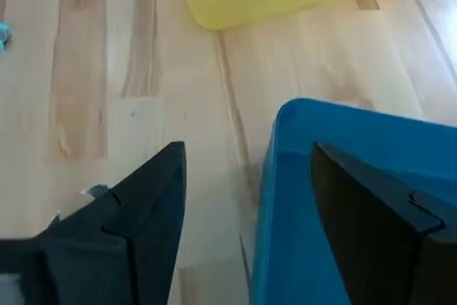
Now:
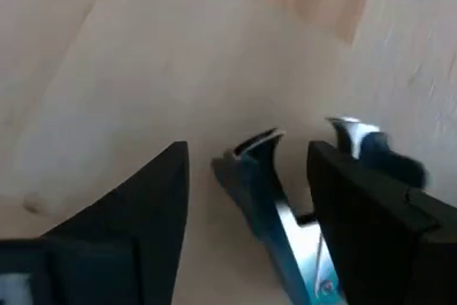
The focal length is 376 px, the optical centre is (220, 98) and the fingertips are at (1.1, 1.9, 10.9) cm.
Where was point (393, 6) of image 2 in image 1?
[122, 127]
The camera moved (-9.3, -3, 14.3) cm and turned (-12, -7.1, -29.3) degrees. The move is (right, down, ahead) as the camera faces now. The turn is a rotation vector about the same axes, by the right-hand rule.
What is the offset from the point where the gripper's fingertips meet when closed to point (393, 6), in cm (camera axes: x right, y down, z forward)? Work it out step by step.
In image 1: (122, 127)
Lens distortion: small
With the camera's turn undone = (122, 127) rotated by (12, 7.1, 29.3) degrees = (185, 11)
Disparity in x = 185 − 393 = -208 px
Pixels from centre = 185 − 220 = -35 px
Depth = (focal length × move right − pixels from centre × move ahead) ÷ disparity = (376 × (-9.3) − (-35) × 14.3) ÷ (-208) = (-3496.8 − (-500.5)) ÷ (-208) = -2996.3 ÷ (-208) = 14.4 cm
Right of the camera = (x − centre x) × depth ÷ focal length = (393 − 220) × 14.4 ÷ 376 = 6.6 cm
Down from the camera = (y − centre y) × depth ÷ focal length = (6 − 98) × 14.4 ÷ 376 = -3.5 cm
From the fingertips = (right, down, depth) − fingertips = (6.6, -3.5, 14.4) − (1.1, 1.9, 10.9) = (5.5, -5.4, 3.5) cm
Between the fingers? no
